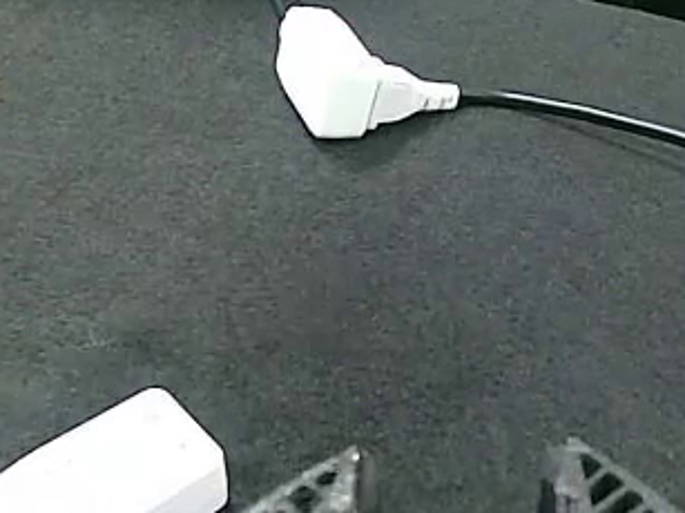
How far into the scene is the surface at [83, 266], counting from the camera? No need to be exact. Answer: Roughly 0.30 m.
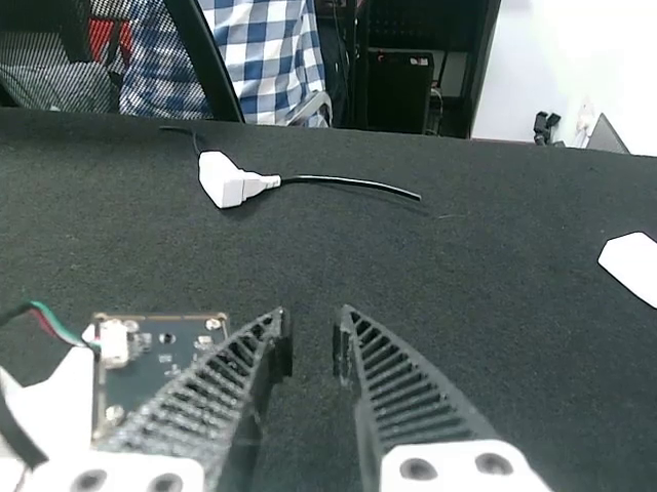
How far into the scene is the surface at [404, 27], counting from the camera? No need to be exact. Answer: Roughly 1.54 m.
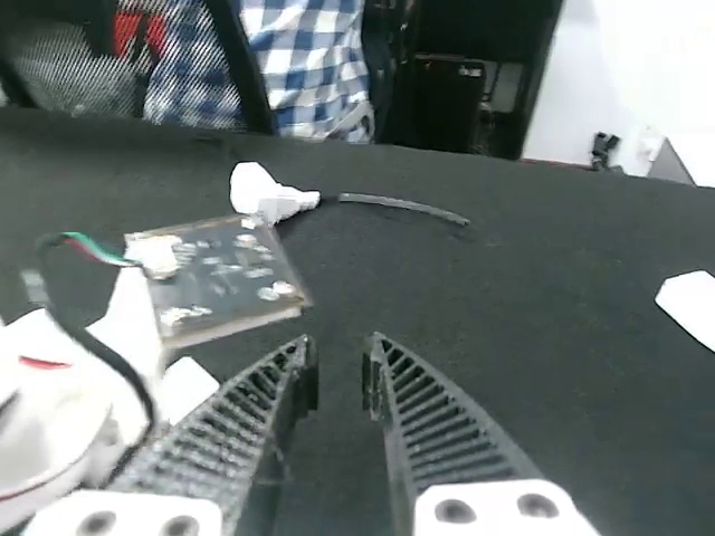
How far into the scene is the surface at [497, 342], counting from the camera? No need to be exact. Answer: Roughly 0.28 m.
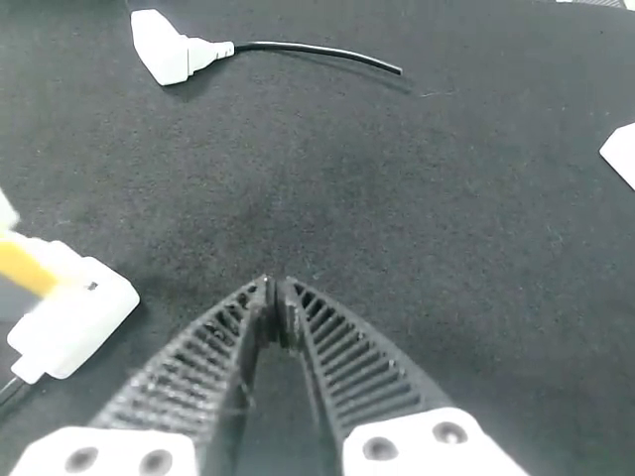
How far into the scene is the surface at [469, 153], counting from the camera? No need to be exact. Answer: Roughly 0.27 m.
